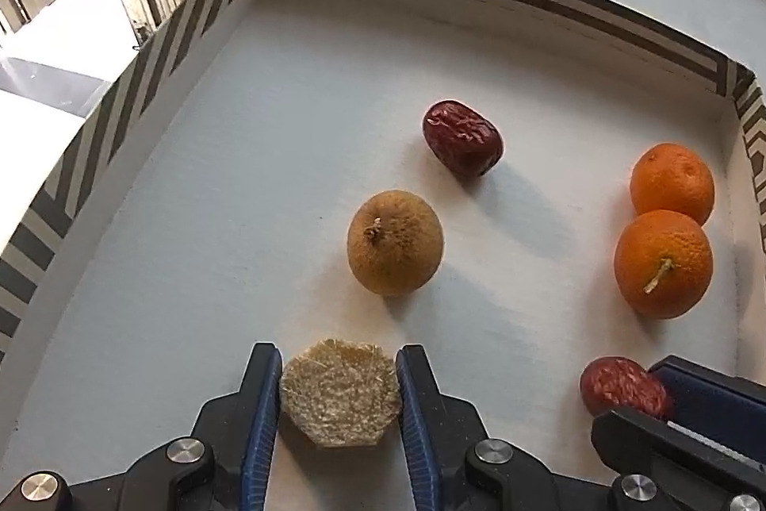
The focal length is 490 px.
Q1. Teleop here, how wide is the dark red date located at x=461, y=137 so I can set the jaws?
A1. 2.7 cm

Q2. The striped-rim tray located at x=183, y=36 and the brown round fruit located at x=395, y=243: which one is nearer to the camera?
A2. the brown round fruit

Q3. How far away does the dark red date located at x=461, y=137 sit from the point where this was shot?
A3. 14.3 cm

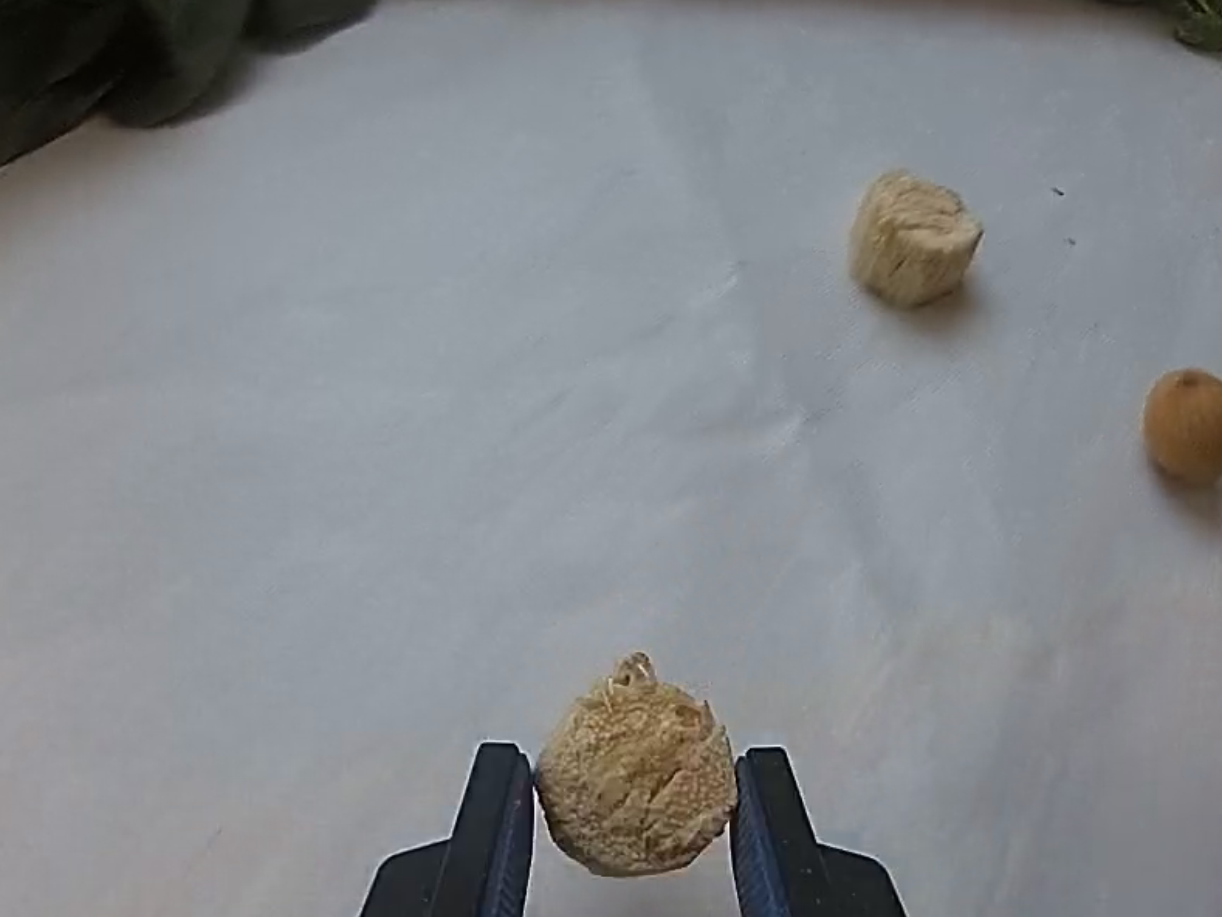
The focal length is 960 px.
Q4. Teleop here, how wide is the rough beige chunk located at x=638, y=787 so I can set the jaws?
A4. 2.5 cm

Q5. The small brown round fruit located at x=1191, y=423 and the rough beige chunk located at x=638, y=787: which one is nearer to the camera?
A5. the rough beige chunk

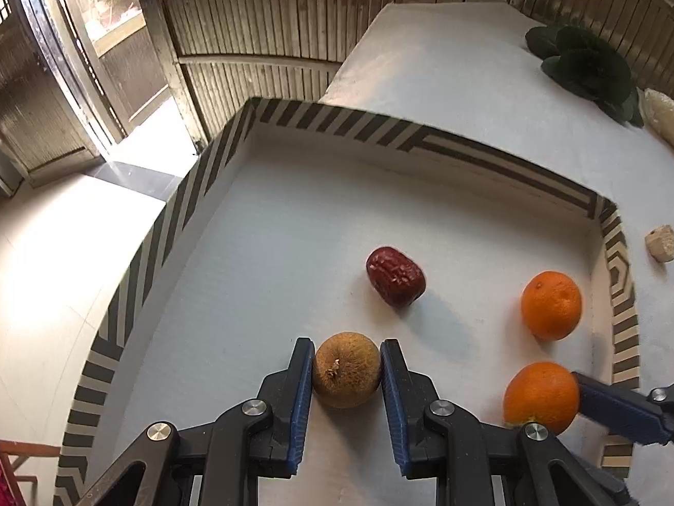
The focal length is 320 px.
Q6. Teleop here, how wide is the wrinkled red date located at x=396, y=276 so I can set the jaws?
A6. 2.7 cm

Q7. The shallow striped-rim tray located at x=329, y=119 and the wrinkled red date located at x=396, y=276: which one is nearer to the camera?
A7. the wrinkled red date

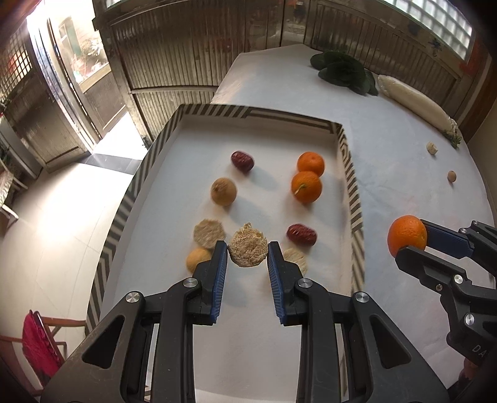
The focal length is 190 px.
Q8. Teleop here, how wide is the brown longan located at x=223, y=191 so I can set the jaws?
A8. 2.6 cm

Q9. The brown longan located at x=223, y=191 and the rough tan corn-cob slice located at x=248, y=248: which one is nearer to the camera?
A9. the rough tan corn-cob slice

